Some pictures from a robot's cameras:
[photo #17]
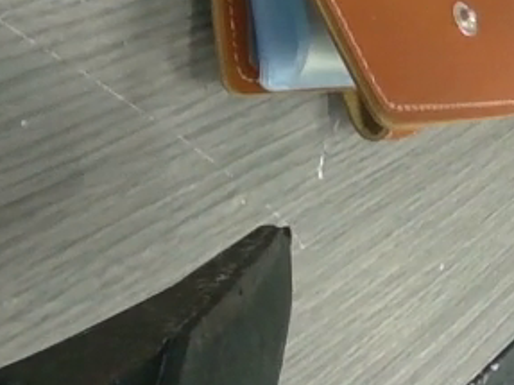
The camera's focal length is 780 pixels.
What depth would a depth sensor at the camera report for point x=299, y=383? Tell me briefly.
0.228 meters from the camera.

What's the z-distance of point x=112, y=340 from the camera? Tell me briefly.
About 0.098 meters.

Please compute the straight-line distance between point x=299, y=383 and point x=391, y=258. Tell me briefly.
Just about 0.046 meters.

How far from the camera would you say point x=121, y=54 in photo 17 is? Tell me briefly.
It's roughly 0.167 meters from the lens.

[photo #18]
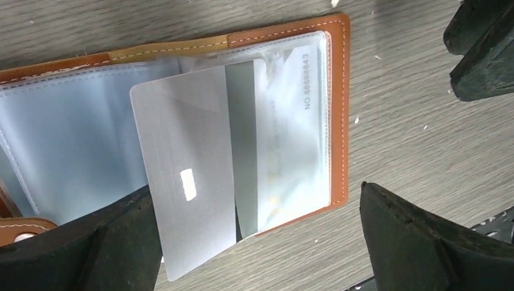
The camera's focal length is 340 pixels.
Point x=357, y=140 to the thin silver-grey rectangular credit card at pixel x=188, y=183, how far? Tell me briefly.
Roughly 0.097 meters.

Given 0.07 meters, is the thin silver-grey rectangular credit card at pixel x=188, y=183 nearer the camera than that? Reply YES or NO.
NO

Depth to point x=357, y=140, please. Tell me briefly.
Roughly 0.183 meters from the viewpoint.

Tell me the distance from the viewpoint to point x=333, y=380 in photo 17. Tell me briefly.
Point x=333, y=380 in photo 17 sits about 0.236 meters away.

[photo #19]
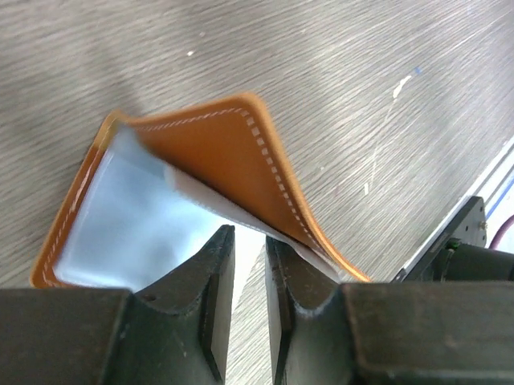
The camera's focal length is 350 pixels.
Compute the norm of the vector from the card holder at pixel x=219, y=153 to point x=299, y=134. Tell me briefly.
Just about 0.117 meters.

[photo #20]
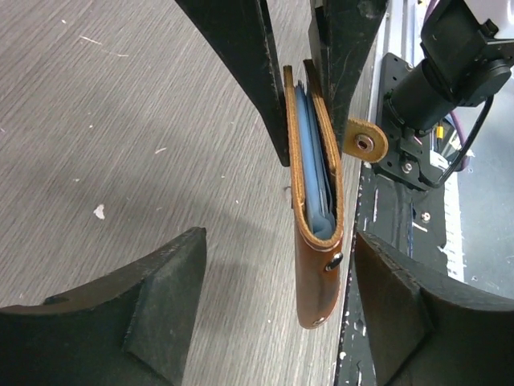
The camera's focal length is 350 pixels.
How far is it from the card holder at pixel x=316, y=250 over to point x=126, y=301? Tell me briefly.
Approximately 0.046 meters.

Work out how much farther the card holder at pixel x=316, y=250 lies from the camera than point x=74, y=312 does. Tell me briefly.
It's 0.027 meters farther away.

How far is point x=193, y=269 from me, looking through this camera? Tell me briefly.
Maybe 0.129 meters.

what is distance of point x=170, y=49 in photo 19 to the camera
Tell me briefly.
Roughly 0.156 meters.

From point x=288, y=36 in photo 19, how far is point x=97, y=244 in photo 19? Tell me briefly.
About 0.150 meters.

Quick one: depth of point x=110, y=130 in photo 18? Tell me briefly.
It's about 0.132 meters away.

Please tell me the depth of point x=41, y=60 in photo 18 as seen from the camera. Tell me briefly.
Roughly 0.122 meters from the viewpoint.

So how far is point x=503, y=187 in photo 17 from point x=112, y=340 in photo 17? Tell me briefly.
Straight line: 0.202 meters.

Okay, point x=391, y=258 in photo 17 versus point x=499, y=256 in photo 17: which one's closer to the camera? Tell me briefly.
I'd say point x=391, y=258 in photo 17.

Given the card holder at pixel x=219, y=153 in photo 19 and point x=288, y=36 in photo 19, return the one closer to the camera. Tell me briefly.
Going with the card holder at pixel x=219, y=153 in photo 19.

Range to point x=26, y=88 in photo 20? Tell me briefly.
About 0.257 meters from the camera.

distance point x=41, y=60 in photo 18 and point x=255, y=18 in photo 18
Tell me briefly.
0.079 meters or so.

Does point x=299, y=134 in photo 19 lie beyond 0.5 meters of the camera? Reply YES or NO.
NO

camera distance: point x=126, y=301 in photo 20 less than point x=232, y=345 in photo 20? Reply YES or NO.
YES

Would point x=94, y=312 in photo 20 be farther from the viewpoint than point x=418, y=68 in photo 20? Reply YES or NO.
NO

